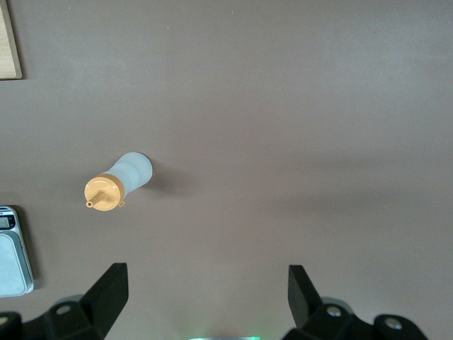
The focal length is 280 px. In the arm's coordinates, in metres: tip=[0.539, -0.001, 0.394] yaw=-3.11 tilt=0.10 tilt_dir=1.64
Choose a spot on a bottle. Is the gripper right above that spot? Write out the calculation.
Bottle: pixel (106, 191)
Where the gripper would land: (219, 158)
Gap right in the picture: about -0.165 m
Gap up in the picture: about -0.019 m
Picture right, in the arm's axes = (cos(yaw), sin(yaw)) = (cos(-3.11), sin(-3.11)) = (-1.000, -0.032)
Picture up, in the arm's axes = (-sin(yaw), cos(yaw)) = (0.032, -1.000)
Move = gap right * picture right + gap up * picture up = -0.165 * (-1.000, -0.032) + (-0.019) * (0.032, -1.000) = (0.164, 0.024) m
New position = tip + move = (0.539, -0.001) + (0.164, 0.024) = (0.703, 0.023) m
Length of the move = sqrt(0.164^2 + 0.024^2) = 0.166 m
Lined up (within 0.02 m)? 0.166 >= 0.02, so no
